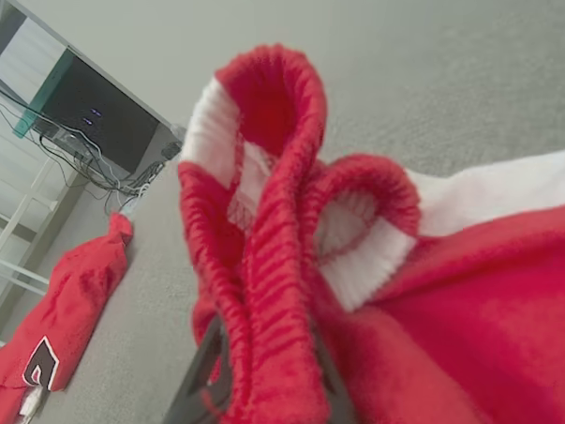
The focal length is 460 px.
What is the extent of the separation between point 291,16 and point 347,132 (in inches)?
20.98

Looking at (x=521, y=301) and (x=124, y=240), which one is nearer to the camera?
(x=521, y=301)

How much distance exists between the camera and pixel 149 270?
1.166 feet

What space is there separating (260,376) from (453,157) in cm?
14.0

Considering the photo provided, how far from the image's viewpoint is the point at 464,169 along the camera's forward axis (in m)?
0.178

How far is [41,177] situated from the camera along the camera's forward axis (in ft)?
9.388

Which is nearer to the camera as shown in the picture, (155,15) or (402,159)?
(402,159)

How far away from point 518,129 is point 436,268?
0.075 m

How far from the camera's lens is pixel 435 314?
123 mm

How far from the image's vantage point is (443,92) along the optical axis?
0.224m

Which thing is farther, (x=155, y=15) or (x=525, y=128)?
(x=155, y=15)

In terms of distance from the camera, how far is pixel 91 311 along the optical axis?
1.237 ft

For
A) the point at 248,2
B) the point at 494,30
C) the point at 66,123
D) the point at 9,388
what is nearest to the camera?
the point at 494,30

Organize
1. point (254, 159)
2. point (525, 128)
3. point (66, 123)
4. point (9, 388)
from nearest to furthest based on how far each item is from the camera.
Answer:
point (254, 159)
point (525, 128)
point (9, 388)
point (66, 123)

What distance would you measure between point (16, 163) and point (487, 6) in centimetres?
307.6

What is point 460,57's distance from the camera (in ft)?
0.772

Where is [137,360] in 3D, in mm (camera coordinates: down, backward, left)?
(94, -277, 92)

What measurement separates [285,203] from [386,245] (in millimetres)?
52

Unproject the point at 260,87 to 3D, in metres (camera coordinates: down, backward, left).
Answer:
(-0.027, -0.106, 0.005)

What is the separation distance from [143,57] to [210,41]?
17.7 cm

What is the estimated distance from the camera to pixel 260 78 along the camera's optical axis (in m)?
0.104

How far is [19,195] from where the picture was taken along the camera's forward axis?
2.782m

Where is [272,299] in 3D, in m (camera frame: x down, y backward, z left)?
(0.016, -0.083, 0.002)
